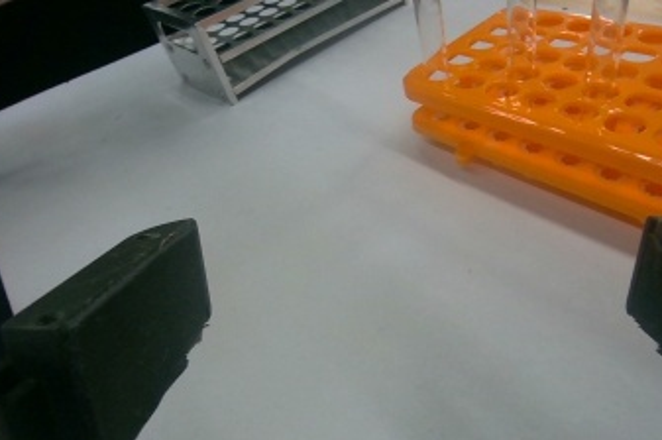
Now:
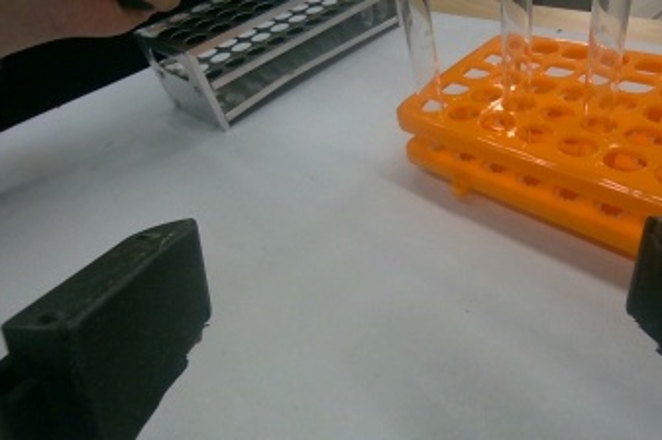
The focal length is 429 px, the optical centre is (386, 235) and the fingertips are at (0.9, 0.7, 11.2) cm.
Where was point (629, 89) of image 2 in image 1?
[631, 59]
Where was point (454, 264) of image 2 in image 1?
[458, 228]
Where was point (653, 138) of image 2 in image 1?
[653, 104]
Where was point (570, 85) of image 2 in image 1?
[574, 55]
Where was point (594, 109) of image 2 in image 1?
[596, 77]
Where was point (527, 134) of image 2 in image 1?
[530, 102]
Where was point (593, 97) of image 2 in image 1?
[595, 66]
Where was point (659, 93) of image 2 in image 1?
[660, 62]
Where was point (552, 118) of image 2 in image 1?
[556, 87]
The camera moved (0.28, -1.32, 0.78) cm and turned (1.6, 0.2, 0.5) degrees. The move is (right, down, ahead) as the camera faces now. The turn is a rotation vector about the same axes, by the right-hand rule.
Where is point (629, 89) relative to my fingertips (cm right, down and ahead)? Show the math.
Match in image 1: (631, 59)
Lens distortion: small
Without the rotation = (631, 59) rotated by (-1.6, -0.2, -0.5) degrees = (625, 71)
Parallax in y = 71 - 89 = -18 px
Pixels from centre = 71 - 235 = -164 px
Depth = (focal length * move down - pixels from centre * move ahead) / parallax = (429 * (-1.32) - (-164) * 0.78) / (-18) = (-566.28 - (-127.92)) / (-18) = -438.36 / (-18) = 24.4 cm
Right of the camera: about 14.0 cm
Down from the camera: about -8.4 cm
From the fingertips = (right, down, depth) - fingertips = (14.0, -8.4, 24.4) - (0.9, 0.7, 11.2) = (13.1, -9.1, 13.2) cm
Between the fingers? no
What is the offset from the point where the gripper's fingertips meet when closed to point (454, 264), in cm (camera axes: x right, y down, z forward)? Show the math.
Match in image 1: (458, 228)
Lens distortion: small
Without the rotation = (458, 228) rotated by (-1.6, -0.2, -0.5) degrees = (456, 239)
Parallax in y = 239 - 264 = -25 px
Pixels from centre = 239 - 235 = 4 px
Depth = (focal length * move down - pixels from centre * move ahead) / parallax = (429 * (-1.32) - 4 * 0.78) / (-25) = (-566.28 - 3.12) / (-25) = -569.4 / (-25) = 22.8 cm
Right of the camera = (x - centre x) * depth / focal length = (454 - 386) * 22.8 / 429 = 3.6 cm
Down from the camera = (y - centre y) * depth / focal length = (264 - 235) * 22.8 / 429 = 1.5 cm
From the fingertips = (right, down, depth) - fingertips = (3.6, 1.5, 22.8) - (0.9, 0.7, 11.2) = (2.7, 0.8, 11.6) cm
Between the fingers? no
